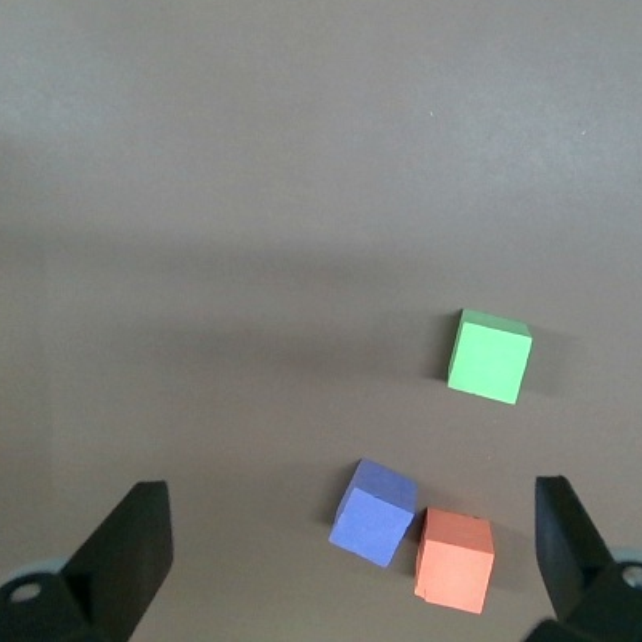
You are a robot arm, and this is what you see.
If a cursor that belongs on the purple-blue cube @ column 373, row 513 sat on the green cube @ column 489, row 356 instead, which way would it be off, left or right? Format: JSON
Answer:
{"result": "right"}
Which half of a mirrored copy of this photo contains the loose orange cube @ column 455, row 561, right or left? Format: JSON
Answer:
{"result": "left"}
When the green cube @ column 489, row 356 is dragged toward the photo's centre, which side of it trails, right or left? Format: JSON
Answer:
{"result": "right"}
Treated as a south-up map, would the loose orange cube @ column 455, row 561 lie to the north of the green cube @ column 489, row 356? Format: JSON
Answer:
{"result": "yes"}
